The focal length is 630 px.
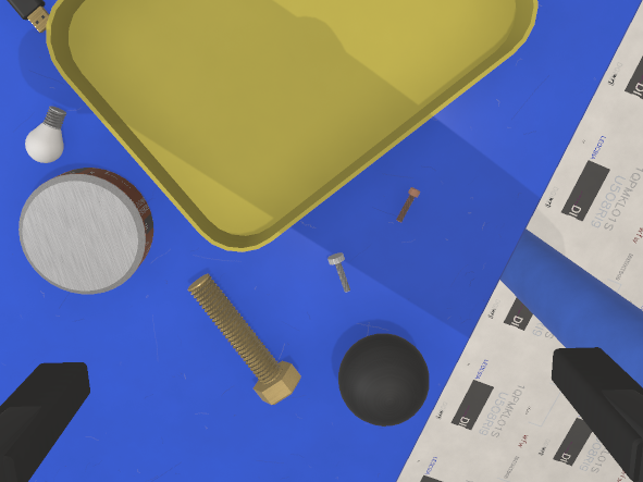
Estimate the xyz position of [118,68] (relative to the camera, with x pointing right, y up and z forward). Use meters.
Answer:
(-0.138, 0.117, 0.426)

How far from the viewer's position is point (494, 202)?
466 mm

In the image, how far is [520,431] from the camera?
4.446 ft

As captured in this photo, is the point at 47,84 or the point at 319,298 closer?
the point at 47,84

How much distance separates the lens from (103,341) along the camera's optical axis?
1.582 feet

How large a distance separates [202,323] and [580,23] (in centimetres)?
34.5

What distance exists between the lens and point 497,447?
53.69 inches

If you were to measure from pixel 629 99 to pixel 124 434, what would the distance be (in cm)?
107.4

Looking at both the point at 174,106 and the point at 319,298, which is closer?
the point at 174,106

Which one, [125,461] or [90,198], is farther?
[125,461]

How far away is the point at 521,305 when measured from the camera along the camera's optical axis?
1.276 meters

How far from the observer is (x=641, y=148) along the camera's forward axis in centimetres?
120.1

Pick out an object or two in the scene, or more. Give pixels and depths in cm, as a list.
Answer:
- bolt (337,262): 46.1 cm
- tray (274,83): 43.4 cm
- can (86,230): 42.3 cm
- bulb (47,137): 41.9 cm
- plug (26,3): 40.7 cm
- ball (383,380): 43.1 cm

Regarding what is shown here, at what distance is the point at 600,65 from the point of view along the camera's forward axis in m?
0.443

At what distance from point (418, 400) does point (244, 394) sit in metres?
0.142

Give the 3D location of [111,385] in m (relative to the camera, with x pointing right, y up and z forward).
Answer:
(-0.165, -0.114, 0.493)

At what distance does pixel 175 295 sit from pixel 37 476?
19.7cm

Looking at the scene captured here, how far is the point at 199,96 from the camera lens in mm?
434
